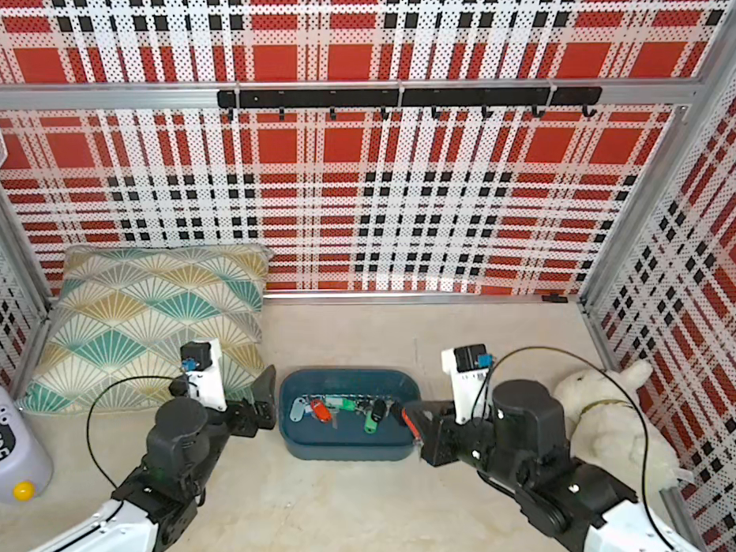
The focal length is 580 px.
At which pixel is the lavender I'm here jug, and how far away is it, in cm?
(5, 457), 87.6 cm
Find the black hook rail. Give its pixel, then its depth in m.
(538, 98), 0.901 m
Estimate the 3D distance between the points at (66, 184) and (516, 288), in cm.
94.5
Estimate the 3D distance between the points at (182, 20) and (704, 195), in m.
0.867
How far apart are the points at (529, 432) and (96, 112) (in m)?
0.827
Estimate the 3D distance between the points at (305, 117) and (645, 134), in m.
0.584
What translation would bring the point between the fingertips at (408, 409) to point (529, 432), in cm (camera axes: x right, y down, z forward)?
8.1, 0.3, -20.8
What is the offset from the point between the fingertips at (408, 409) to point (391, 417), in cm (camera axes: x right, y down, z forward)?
1.9, 3.9, 25.6
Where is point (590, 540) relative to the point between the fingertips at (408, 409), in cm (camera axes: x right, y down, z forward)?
12.0, 9.8, -25.0
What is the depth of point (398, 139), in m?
1.008
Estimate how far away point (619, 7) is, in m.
0.837
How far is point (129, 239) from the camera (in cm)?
118.4
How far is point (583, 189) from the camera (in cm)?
108.7
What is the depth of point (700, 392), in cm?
95.3
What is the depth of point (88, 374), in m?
0.939
